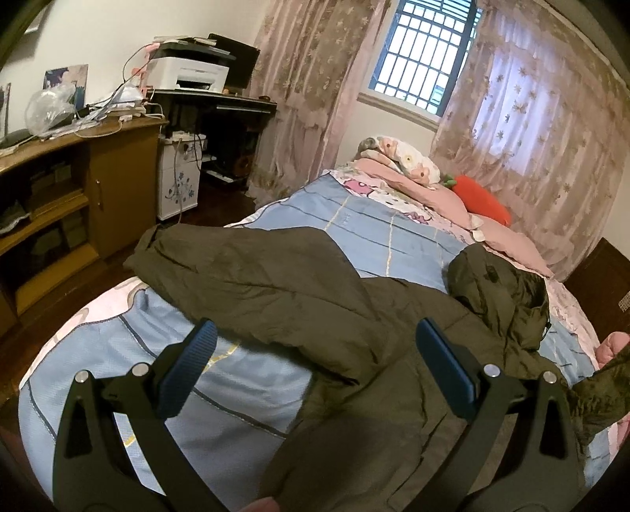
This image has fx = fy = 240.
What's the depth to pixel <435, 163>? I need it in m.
Maybe 1.29m.
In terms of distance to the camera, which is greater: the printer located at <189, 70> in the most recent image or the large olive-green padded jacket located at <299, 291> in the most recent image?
The printer lies farther out.
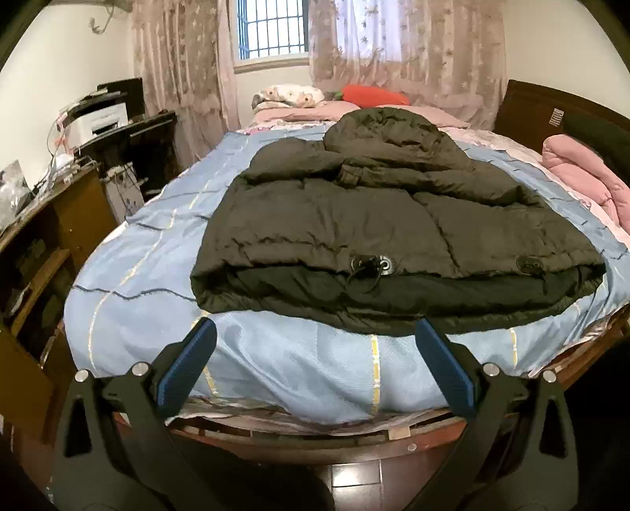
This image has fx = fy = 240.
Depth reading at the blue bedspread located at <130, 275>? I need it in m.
0.25m or so.
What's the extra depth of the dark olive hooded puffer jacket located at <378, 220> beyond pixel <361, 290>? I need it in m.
Roughly 0.07m.
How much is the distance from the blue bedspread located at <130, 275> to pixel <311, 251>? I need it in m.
That's roughly 0.24m.
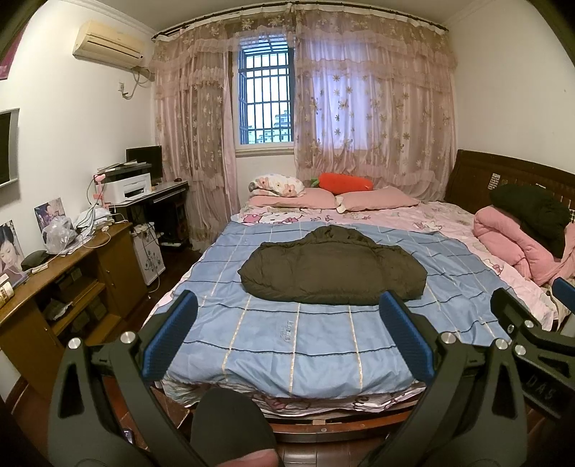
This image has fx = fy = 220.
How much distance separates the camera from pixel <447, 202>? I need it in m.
Around 1.84m.
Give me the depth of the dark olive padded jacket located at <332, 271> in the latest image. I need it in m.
About 0.70m from the camera.
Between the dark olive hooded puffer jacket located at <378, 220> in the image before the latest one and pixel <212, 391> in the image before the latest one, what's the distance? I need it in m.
0.25m or so.
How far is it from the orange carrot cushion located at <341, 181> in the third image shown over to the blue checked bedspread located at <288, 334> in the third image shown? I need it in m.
1.56m
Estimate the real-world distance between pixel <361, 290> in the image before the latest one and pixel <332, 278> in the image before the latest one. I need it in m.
About 0.03m, straight-line.
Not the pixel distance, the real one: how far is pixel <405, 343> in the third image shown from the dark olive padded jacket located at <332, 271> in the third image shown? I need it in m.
Roughly 0.63m.
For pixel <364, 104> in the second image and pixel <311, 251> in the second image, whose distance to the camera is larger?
Pixel <364, 104> in the second image is further.
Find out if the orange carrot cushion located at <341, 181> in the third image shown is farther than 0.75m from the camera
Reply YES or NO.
YES.
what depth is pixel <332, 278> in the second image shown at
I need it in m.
The camera is 0.21m from pixel <332, 278> in the second image shown.
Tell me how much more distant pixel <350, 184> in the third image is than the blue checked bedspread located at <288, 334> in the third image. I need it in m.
1.31m.
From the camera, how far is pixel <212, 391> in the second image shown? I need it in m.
Approximately 0.17m.
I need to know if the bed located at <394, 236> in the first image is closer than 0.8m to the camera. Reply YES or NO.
YES.
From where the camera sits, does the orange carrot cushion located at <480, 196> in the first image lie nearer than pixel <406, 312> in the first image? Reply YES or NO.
NO.
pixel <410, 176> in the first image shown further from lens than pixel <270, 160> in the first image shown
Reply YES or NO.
NO.
